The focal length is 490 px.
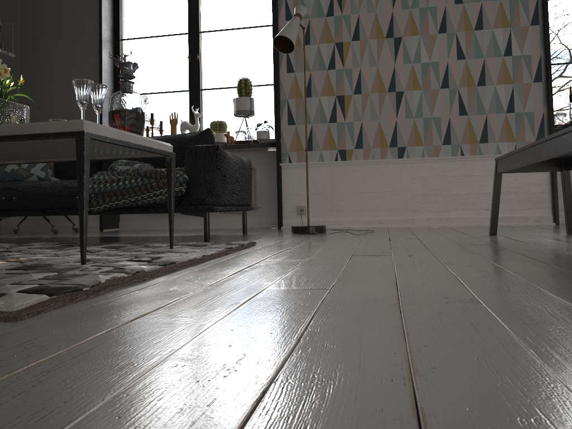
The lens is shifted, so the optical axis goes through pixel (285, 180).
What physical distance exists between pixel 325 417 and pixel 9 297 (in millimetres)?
815

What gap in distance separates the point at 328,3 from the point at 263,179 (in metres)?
1.76

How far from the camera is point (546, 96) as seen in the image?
411 cm

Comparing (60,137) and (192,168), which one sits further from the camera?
(192,168)

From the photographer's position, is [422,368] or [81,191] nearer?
[422,368]

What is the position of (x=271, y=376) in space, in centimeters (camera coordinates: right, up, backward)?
(-2, -23, -58)

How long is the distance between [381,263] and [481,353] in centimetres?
102

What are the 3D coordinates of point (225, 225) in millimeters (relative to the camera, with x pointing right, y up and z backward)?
(-601, -448, -4900)

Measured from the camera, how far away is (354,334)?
0.77 m

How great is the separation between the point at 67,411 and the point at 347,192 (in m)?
4.00

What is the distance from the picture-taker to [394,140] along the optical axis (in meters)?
4.35

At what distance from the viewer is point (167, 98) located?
3825 centimetres

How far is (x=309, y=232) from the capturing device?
353 cm

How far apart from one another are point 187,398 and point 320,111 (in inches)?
161

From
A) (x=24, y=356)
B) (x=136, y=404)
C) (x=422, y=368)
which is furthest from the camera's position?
(x=24, y=356)

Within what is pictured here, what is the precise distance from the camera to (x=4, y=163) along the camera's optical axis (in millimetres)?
2523

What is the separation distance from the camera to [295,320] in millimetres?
860

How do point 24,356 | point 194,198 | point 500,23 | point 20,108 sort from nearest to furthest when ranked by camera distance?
point 24,356 < point 20,108 < point 194,198 < point 500,23

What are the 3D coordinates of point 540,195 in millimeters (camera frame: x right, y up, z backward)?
(2109, -125, -4096)

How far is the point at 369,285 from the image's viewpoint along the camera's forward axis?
124 cm

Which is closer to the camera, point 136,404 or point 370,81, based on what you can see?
point 136,404

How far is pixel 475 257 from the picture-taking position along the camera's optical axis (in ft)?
5.87

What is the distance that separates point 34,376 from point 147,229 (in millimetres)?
4597
